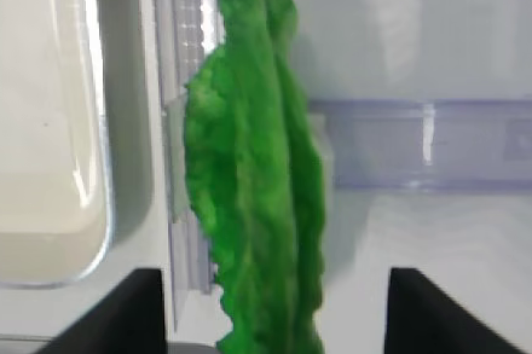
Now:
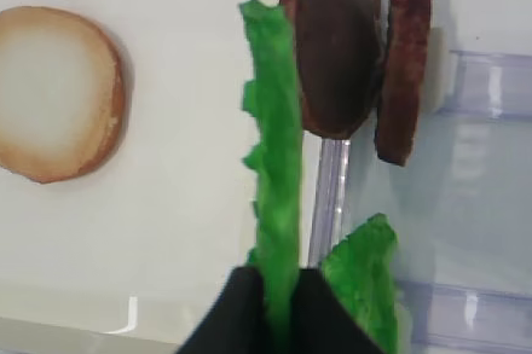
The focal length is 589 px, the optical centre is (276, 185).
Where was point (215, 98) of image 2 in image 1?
out of view
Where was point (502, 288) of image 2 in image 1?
[470, 92]
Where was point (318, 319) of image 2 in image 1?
on the gripper
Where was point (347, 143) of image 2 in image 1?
out of view
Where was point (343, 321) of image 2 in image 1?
on the gripper
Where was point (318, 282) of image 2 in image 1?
on the gripper
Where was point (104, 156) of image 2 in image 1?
out of view
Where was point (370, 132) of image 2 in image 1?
out of view
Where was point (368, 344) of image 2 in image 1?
on the gripper
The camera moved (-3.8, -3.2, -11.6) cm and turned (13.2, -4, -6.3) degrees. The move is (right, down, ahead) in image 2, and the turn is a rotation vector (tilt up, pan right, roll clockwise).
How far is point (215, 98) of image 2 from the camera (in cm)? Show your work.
In image 1: out of view, so can't triangulate
Estimated depth: about 33.4 cm
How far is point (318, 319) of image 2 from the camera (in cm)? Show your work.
In image 1: it moves with the camera, so can't triangulate
Estimated depth: about 9.5 cm
